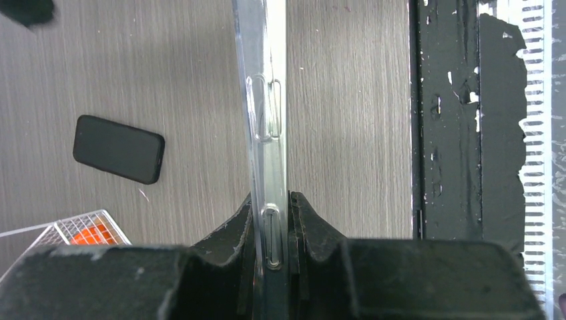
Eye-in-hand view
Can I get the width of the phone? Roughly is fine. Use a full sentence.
The width of the phone is 8 cm.
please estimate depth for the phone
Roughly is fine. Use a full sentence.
The phone has a depth from the camera of 43 cm.
